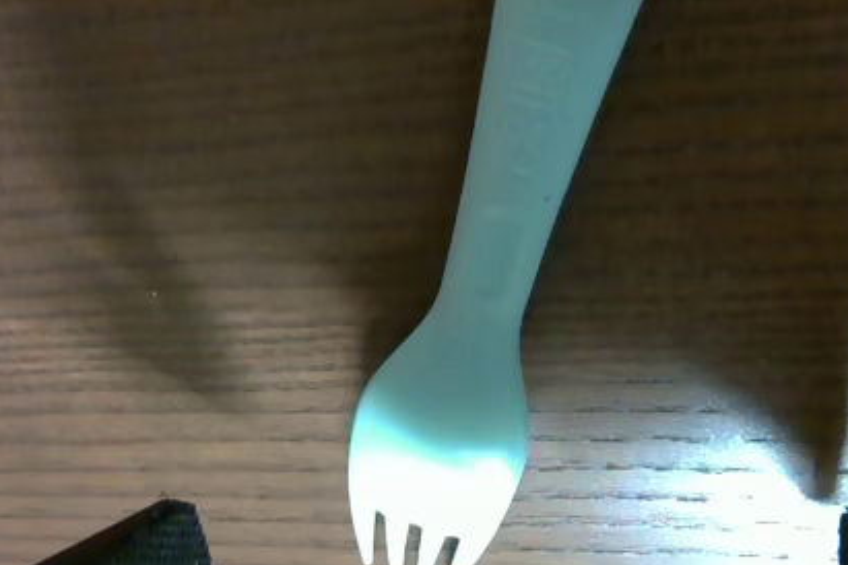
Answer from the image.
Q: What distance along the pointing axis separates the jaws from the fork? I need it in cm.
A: 0.7 cm
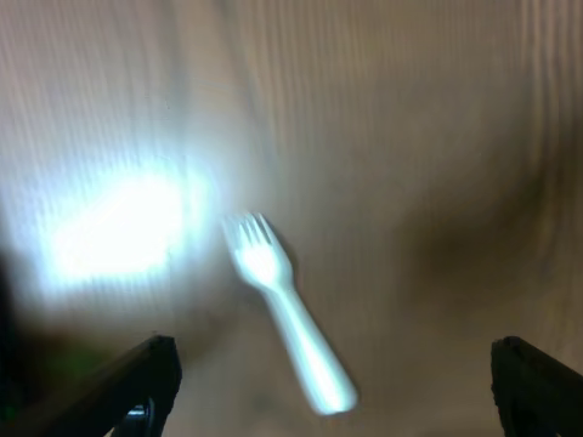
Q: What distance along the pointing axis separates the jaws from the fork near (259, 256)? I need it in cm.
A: 16.5 cm
